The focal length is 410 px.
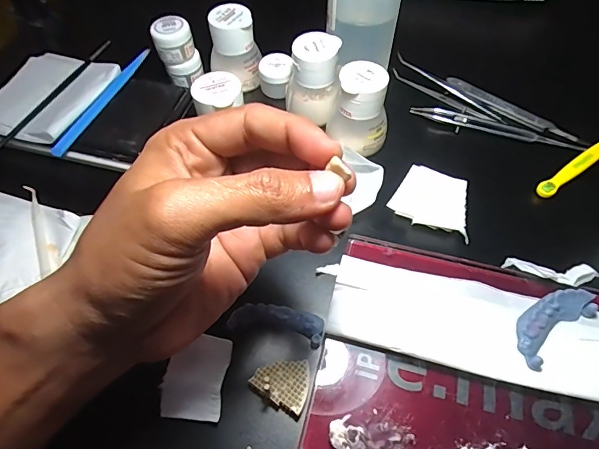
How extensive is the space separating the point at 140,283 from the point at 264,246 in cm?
7.1

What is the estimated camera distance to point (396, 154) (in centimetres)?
34.9

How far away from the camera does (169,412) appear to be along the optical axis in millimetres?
241

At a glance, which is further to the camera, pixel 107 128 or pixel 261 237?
pixel 107 128

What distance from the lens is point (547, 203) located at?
323mm

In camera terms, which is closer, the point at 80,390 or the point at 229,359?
the point at 80,390

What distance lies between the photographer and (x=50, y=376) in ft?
0.540

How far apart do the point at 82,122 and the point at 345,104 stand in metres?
0.217

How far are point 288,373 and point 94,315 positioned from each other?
0.418 ft

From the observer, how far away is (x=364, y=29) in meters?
0.349

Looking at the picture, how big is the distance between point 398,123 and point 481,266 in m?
0.150

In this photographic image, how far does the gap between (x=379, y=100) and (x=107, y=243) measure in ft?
0.755

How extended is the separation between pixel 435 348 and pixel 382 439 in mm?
61

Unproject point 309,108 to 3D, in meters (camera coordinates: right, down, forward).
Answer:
(0.009, -0.099, 0.354)

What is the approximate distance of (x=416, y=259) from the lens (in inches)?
11.27

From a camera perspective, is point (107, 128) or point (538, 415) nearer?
point (538, 415)

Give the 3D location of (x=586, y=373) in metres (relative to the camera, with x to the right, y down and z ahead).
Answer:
(0.165, 0.085, 0.237)

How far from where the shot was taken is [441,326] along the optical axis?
257 mm

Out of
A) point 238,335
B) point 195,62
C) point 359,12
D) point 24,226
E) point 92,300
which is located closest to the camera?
point 92,300

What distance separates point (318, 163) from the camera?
0.159 meters

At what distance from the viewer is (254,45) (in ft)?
1.218

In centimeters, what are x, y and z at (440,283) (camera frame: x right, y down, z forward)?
(9.3, 3.9, 27.2)

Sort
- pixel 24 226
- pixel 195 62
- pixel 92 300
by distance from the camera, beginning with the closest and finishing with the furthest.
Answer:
pixel 92 300 < pixel 24 226 < pixel 195 62
